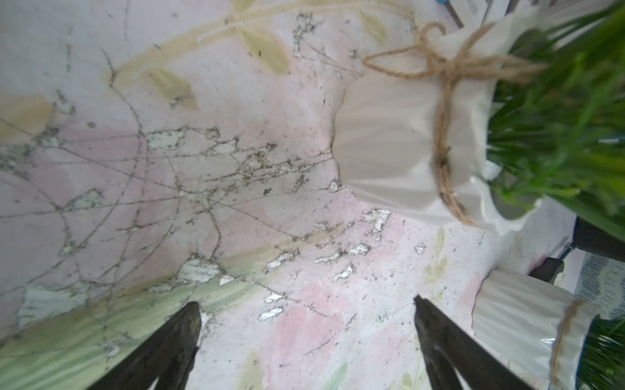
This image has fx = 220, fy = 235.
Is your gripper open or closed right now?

My gripper is open.

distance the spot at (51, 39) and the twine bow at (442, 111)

roughly 14.4cm

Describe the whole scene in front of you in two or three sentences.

I'm looking at a worn surface with a faded pink and green floral pattern, marked by cracks and flaking patches. Two white pots holding green plants, each tied with twine, are on the right side of the view. My two dark gripper fingers show at the bottom edge.

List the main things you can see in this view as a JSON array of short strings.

["white pot with twine and green plant", "second white pot with twine and green plant", "worn floral-patterned surface", "dark gripper fingers"]

